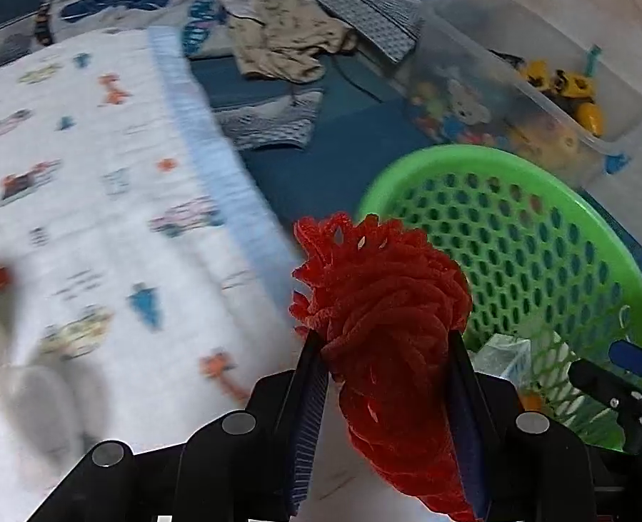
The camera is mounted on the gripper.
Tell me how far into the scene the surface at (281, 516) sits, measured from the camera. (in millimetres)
Estimated at 69 mm.

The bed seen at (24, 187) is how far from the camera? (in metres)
It's 0.271 m away.

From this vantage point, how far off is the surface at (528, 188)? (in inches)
Roughly 14.2 in from the viewpoint.

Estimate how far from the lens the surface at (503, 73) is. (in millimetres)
The surface at (503, 73) sits about 600 mm away.

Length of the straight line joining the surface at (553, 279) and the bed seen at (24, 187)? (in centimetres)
That's roughly 47.1 cm.

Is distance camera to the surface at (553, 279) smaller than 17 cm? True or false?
false

